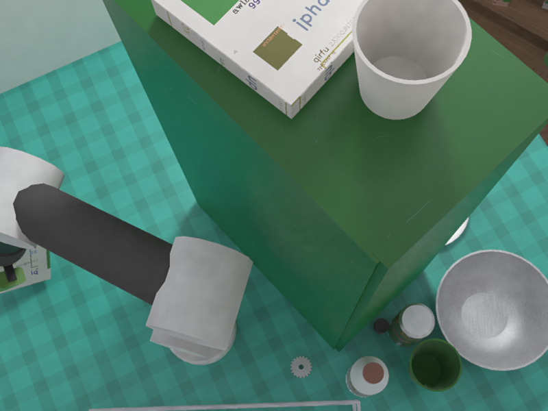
1. If you measured from the camera, would the spot at [436, 62] or the bowl located at [494, 309] be closer?
The spot at [436, 62]
2. If I'm looking through this camera, how far away is the cap located at [381, 326]?
Around 43.8 in
3. How far away does the cup located at [435, 365] sit from the point where this was shot?
Around 43.7 in
4. How much distance separates the camera from the spot at [21, 346]?
Around 45.2 in
5. Give me the range from the camera to the spot at [151, 205].
Around 47.9 in
6. Which is the closer of the two, the spot at [275, 360] or the spot at [48, 165]?
The spot at [48, 165]
7. Range to the spot at [538, 292]?
Around 43.3 in
8. Give me the depth of the spot at [168, 14].
Around 21.8 in
